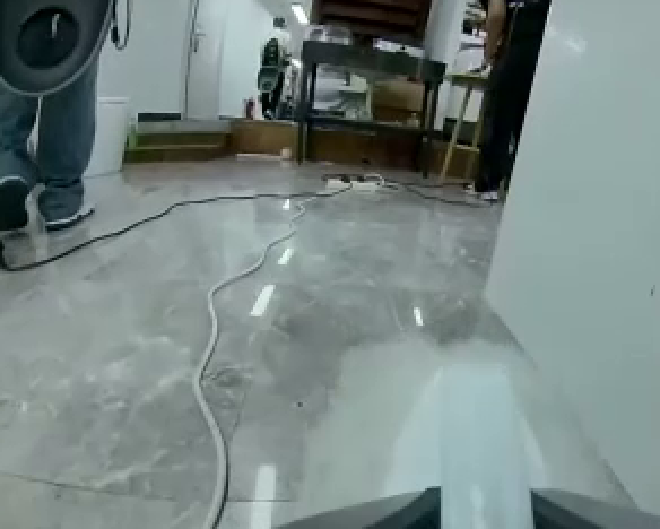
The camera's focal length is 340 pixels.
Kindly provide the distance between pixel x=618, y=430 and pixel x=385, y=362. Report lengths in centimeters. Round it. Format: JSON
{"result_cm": 27}
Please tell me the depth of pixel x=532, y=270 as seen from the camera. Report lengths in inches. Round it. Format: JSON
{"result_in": 16}
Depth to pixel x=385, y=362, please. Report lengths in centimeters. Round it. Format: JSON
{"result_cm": 39}
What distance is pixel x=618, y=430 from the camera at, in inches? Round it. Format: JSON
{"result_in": 8}
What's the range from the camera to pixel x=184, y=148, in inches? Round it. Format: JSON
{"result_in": 104}
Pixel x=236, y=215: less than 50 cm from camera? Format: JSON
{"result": false}
